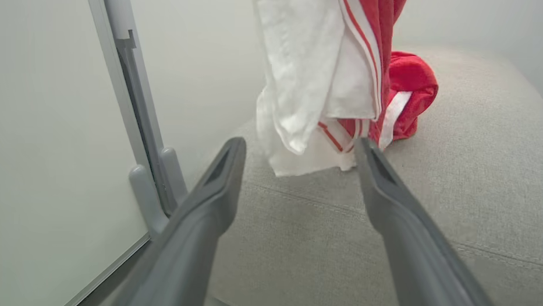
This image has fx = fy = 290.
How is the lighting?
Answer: Bright and fairly even
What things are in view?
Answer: Gripper fingers, red and white cloth, a grey fabric surface, a pale panel with a grey frame
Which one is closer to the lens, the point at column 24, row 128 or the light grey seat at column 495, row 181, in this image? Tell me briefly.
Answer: Pretty sure it's the light grey seat.
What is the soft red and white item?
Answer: Folded or bunched cloth, maybe a garment
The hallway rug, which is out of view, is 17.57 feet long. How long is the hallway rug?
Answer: 17.57 feet
